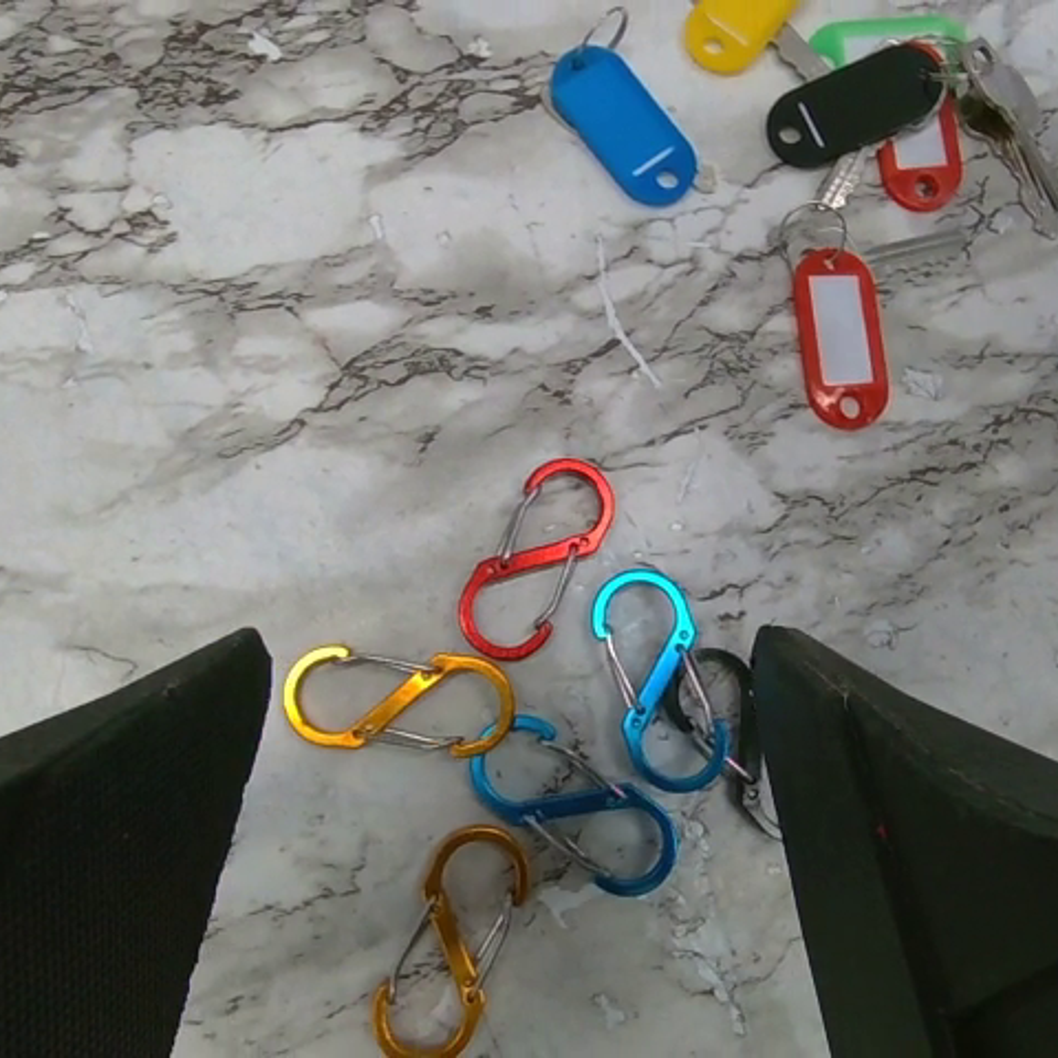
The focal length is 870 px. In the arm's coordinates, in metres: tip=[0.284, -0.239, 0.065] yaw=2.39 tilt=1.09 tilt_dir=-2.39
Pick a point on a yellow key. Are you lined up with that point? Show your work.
Yellow key: at (732, 45)
Where the gripper would land, going straight down: (494, 666)
Gap right in the image ~ 0.065 m
Gap up in the image ~ 0.169 m
Image right, in the arm's axes = (cos(yaw), sin(yaw)) = (cos(2.39), sin(2.39)) = (-0.731, 0.683)
Image up, in the arm's axes = (-sin(yaw), cos(yaw)) = (-0.683, -0.731)
Move = gap right * image right + gap up * image up = 0.065 * (-0.731, 0.683) + 0.169 * (-0.683, -0.731) = (-0.163, -0.079) m
New position = tip + move = (0.284, -0.239) + (-0.163, -0.079) = (0.121, -0.318) m
Distance to move = sqrt((-0.163)**2 + (-0.079)**2) = 0.181 m
Lined up (within 0.02 m)? 0.181 >= 0.02, so no
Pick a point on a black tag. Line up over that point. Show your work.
Black tag: at (876, 98)
Where the gripper would land, going straight down: (494, 666)
Gap right in the image ~ 0.102 m
Gap up in the image ~ 0.151 m
Image right, in the arm's axes = (cos(yaw), sin(yaw)) = (cos(2.39), sin(2.39)) = (-0.731, 0.683)
Image up, in the arm's axes = (-sin(yaw), cos(yaw)) = (-0.683, -0.731)
Move = gap right * image right + gap up * image up = 0.102 * (-0.731, 0.683) + 0.151 * (-0.683, -0.731) = (-0.178, -0.041) m
New position = tip + move = (0.284, -0.239) + (-0.178, -0.041) = (0.106, -0.280) m
Distance to move = sqrt((-0.178)**2 + (-0.041)**2) = 0.183 m
Lined up to begin with (within 0.02 m)? 0.183 >= 0.02, so no
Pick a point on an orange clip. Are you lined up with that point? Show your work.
Orange clip: at (468, 968)
Where the gripper would land, going straight down: (494, 666)
Gap right in the image ~ -0.004 m
Gap up in the image ~ -0.064 m
Image right, in the arm's axes = (cos(yaw), sin(yaw)) = (cos(2.39), sin(2.39)) = (-0.731, 0.683)
Image up, in the arm's axes = (-sin(yaw), cos(yaw)) = (-0.683, -0.731)
Move = gap right * image right + gap up * image up = -0.004 * (-0.731, 0.683) + (-0.064) * (-0.683, -0.731) = (0.047, 0.044) m
New position = tip + move = (0.284, -0.239) + (0.047, 0.044) = (0.331, -0.195) m
Distance to move = sqrt(0.047**2 + 0.044**2) = 0.064 m
Lined up (within 0.02 m)? 0.064 >= 0.02, so no
